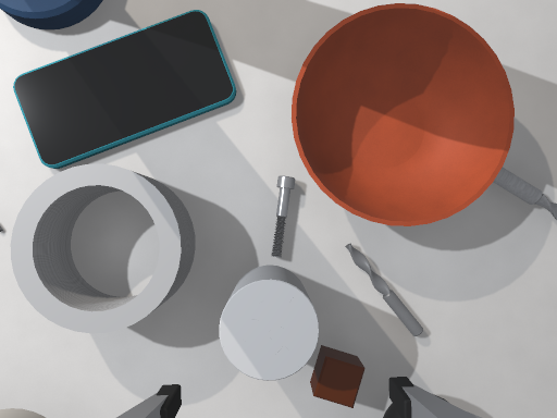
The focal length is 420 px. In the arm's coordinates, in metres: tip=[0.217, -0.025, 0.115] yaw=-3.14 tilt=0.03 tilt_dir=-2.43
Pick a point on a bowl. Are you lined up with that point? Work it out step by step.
Bowl: pixel (403, 114)
Going straight down, the gripper lands at: (280, 329)
Error right in the image ≈ 0.095 m
Error up in the image ≈ 0.132 m
Image right, in the arm's axes = (cos(yaw), sin(yaw)) = (cos(-3.14), sin(-3.14)) = (-1.000, -0.002)
Image up, in the arm's axes = (-sin(yaw), cos(yaw)) = (0.002, -1.000)
Move = error right × image right + error up × image up = 0.095 × (-1.000, -0.002) + 0.132 × (0.002, -1.000) = (-0.095, -0.132) m
Goal = tip + move = (0.217, -0.025) + (-0.095, -0.132) = (0.122, -0.157) m
Distance to move = √((-0.095)² + (-0.132)²) = 0.163 m
Lined up (within 0.02 m)? 0.163 ≥ 0.02, so no
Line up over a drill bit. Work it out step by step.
Drill bit: pixel (386, 293)
Going straight down, the gripper lands at: (280, 329)
Error right in the image ≈ 0.077 m
Error up in the image ≈ 0.005 m
Image right, in the arm's axes = (cos(yaw), sin(yaw)) = (cos(-3.14), sin(-3.14)) = (-1.000, -0.002)
Image up, in the arm's axes = (-sin(yaw), cos(yaw)) = (0.002, -1.000)
Move = error right × image right + error up × image up = 0.077 × (-1.000, -0.002) + 0.005 × (0.002, -1.000) = (-0.077, -0.005) m
Goal = tip + move = (0.217, -0.025) + (-0.077, -0.005) = (0.140, -0.030) m
Distance to move = √((-0.077)² + (-0.005)²) = 0.077 m
Lined up already (within 0.02 m)? 0.077 ≥ 0.02, so no
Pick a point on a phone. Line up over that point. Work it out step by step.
Phone: pixel (124, 89)
Going straight down, the gripper lands at: (280, 329)
Error right in the image ≈ -0.103 m
Error up in the image ≈ 0.155 m
Image right, in the arm's axes = (cos(yaw), sin(yaw)) = (cos(-3.14), sin(-3.14)) = (-1.000, -0.002)
Image up, in the arm's axes = (-sin(yaw), cos(yaw)) = (0.002, -1.000)
Move = error right × image right + error up × image up = -0.103 × (-1.000, -0.002) + 0.155 × (0.002, -1.000) = (0.103, -0.155) m
Goal = tip + move = (0.217, -0.025) + (0.103, -0.155) = (0.320, -0.180) m
Distance to move = √(0.103² + (-0.155)²) = 0.186 m
Lined up already (within 0.02 m)? 0.186 ≥ 0.02, so no
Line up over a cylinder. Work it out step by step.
Cylinder: pixel (269, 324)
Going straight down, the gripper lands at: (280, 329)
Error right in the image ≈ -0.006 m
Error up in the image ≈ 0.003 m
Image right, in the arm's axes = (cos(yaw), sin(yaw)) = (cos(-3.14), sin(-3.14)) = (-1.000, -0.002)
Image up, in the arm's axes = (-sin(yaw), cos(yaw)) = (0.002, -1.000)
Move = error right × image right + error up × image up = -0.006 × (-1.000, -0.002) + 0.003 × (0.002, -1.000) = (0.006, -0.003) m
Goal = tip + move = (0.217, -0.025) + (0.006, -0.003) = (0.223, -0.028) m
Distance to move = √(0.006² + (-0.003)²) = 0.007 m
Lined up already (within 0.02 m)? 0.007 < 0.02, so yes
